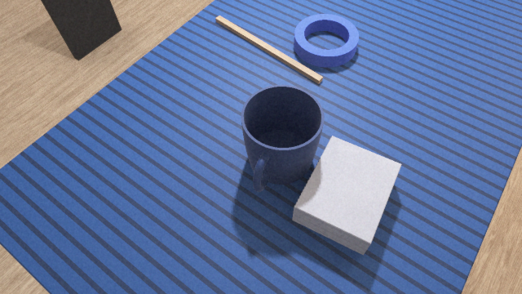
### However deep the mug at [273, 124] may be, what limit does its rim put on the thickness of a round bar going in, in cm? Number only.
9.3

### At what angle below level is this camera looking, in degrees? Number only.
56

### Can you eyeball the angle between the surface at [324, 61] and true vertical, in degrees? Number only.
0

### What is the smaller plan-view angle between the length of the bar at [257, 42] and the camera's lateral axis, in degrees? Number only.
42

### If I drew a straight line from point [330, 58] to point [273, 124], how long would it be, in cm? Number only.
16.2

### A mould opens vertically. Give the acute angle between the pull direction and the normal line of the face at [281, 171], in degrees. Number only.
86

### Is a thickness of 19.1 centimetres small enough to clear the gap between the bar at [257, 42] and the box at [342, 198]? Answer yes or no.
No

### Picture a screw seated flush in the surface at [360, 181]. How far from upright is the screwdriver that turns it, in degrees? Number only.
0

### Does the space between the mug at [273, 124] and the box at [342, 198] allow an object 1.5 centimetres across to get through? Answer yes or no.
No

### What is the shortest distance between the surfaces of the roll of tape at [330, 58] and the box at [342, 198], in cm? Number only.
16.7

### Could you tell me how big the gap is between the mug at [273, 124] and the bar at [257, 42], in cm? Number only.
10.6

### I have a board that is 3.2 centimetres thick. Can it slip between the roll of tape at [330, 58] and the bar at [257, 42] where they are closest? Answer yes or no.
No

